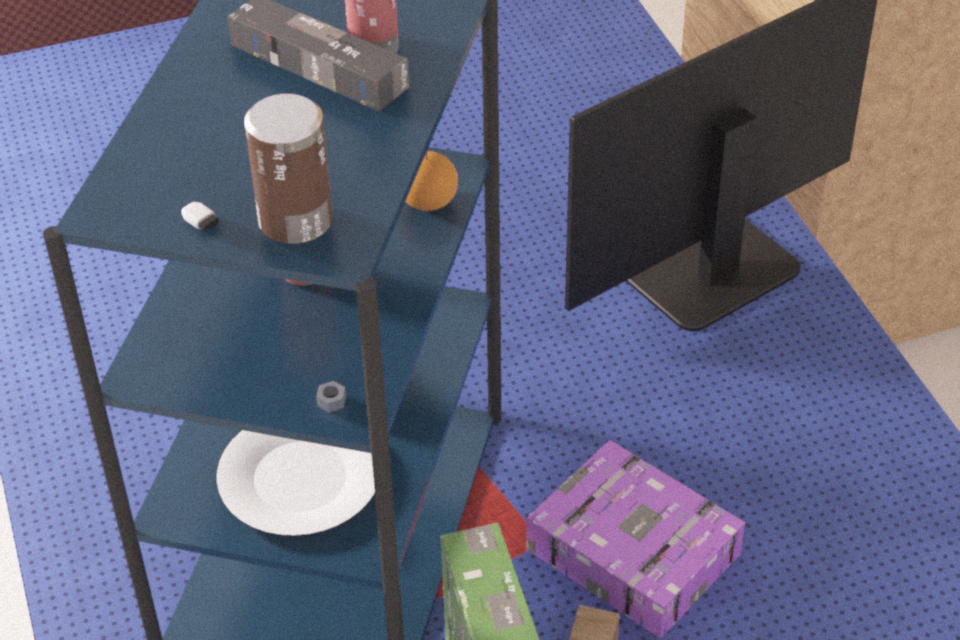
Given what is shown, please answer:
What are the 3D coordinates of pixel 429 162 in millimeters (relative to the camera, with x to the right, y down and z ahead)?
(-54, -169, 1856)

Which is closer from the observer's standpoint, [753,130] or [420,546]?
[420,546]

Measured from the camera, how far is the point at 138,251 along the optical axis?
154.1 cm

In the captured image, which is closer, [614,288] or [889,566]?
[889,566]

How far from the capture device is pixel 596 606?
2051 millimetres

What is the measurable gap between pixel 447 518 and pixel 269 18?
704 millimetres

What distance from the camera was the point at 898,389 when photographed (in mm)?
2293

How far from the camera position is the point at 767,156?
2376mm

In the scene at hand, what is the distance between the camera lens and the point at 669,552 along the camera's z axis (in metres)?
2.027

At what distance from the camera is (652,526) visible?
205.5 centimetres

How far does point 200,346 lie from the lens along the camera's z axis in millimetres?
1749

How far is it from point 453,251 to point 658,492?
1.466ft

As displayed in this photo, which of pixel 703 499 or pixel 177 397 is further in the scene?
pixel 703 499

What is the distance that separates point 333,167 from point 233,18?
8.73 inches

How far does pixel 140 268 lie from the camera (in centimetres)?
248.4

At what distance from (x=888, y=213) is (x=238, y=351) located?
1.713 metres

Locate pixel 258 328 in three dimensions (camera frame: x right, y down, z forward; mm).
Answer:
(-225, 9, 1766)

